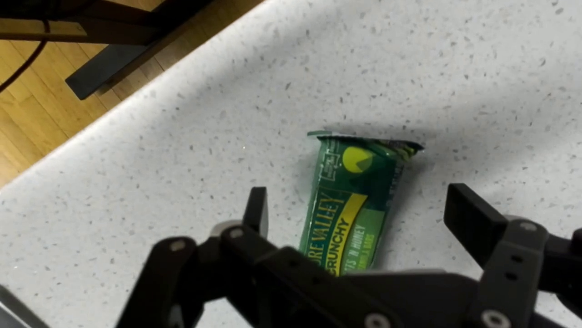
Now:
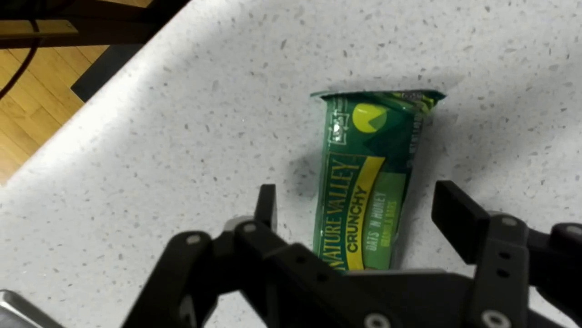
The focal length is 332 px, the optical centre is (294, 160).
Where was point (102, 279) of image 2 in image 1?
[91, 281]
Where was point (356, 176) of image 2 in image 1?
[341, 209]
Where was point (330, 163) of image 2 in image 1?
[318, 196]
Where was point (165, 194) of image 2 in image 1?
[163, 206]
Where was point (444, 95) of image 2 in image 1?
[423, 147]
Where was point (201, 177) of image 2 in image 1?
[198, 194]
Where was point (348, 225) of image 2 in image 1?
[329, 252]
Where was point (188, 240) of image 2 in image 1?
on the gripper
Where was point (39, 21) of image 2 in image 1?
[51, 22]
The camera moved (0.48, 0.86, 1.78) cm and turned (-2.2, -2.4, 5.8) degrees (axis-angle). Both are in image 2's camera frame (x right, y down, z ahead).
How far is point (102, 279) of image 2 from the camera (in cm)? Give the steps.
In image 1: (91, 281)
Lens distortion: small
Without the rotation = (91, 281) rotated by (2.2, 2.4, -5.8) degrees = (124, 283)
Shift in x = 124 - 102 = 22 px
Pixels from centre = 124 - 294 = -170 px
Depth = (focal length · move right - pixels from centre · move ahead) / shift = (332 · 0.48 - (-170) · 1.78) / 22 = (159.36 - (-302.6)) / 22 = 461.96 / 22 = 21.0 cm
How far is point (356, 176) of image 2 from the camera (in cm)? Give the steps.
In image 1: (341, 209)
Lens distortion: small
Without the rotation = (341, 209) rotated by (2.2, 2.4, -5.8) degrees = (359, 191)
Shift in y = 191 - 176 = 15 px
Pixels from centre = 191 - 160 = 31 px
Depth = (focal length · move down - pixels from centre · move ahead) / shift = (332 · 0.86 - 31 · 1.78) / 15 = (285.52 - 55.18) / 15 = 230.34 / 15 = 15.4 cm
